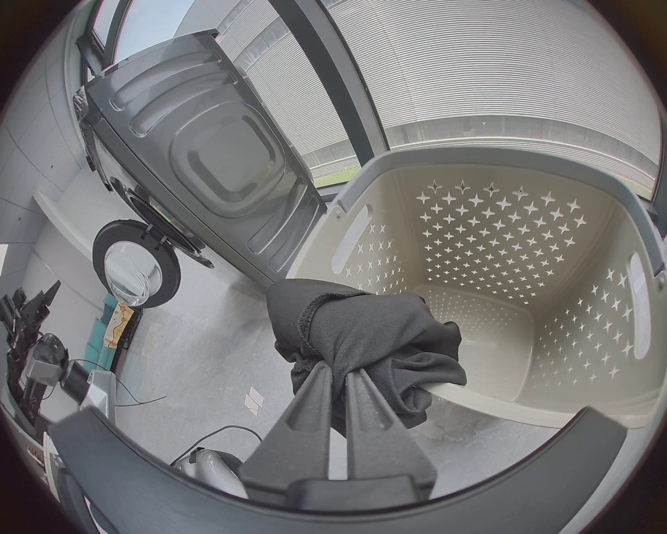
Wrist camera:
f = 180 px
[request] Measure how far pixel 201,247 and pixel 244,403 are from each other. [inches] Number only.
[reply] 20.6
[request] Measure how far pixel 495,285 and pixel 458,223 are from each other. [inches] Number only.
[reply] 7.4
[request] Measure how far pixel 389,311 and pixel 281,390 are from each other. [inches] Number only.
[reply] 21.1
